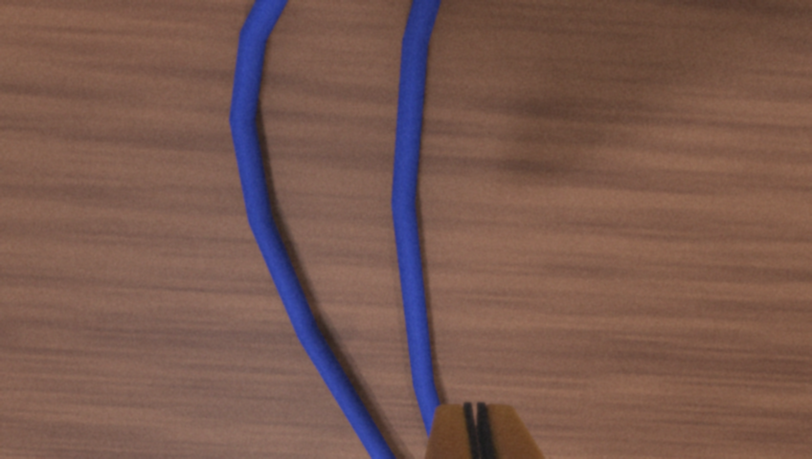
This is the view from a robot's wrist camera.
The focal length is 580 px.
1. Check whether pixel [67, 128] sits less than 0.27 m away from the jaw tips. Answer yes or no.
Yes.
2. Check whether pixel [620, 10] sits less than 0.13 m away from the jaw tips. Answer yes or no.
Yes.
3. Check whether pixel [160, 418] sits less than 0.14 m away from the jaw tips. Answer yes or no.
Yes.
